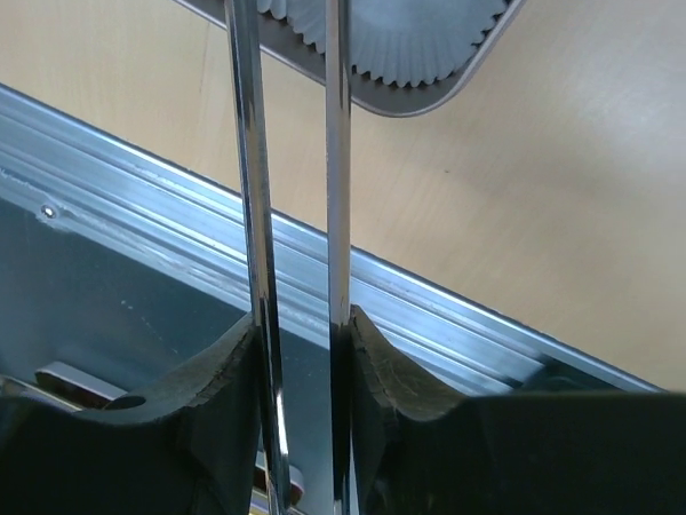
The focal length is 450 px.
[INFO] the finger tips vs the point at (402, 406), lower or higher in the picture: higher
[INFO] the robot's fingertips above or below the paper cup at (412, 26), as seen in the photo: below
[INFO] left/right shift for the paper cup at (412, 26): right: 3.6 cm
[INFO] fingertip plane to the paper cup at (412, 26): 7.7 cm
